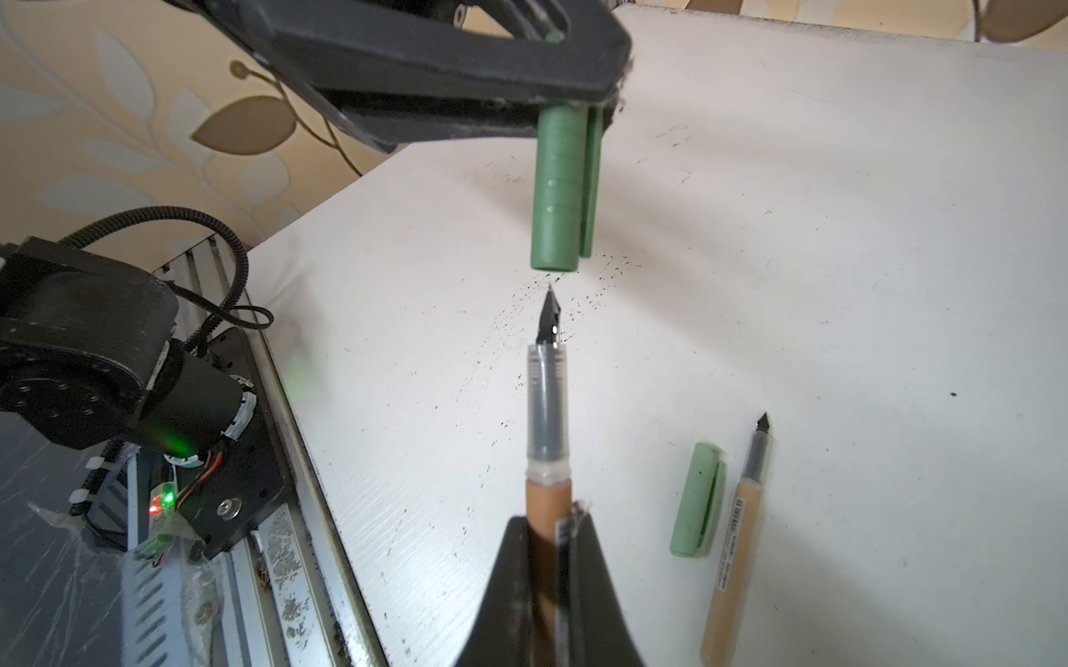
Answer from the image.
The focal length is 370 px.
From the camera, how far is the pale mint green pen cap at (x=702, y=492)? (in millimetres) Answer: The range from the camera to the pale mint green pen cap at (x=702, y=492) is 203 millimetres.
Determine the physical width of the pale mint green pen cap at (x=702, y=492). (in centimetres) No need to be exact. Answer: A grasp on the pale mint green pen cap at (x=702, y=492) requires a jaw opening of about 2 centimetres.
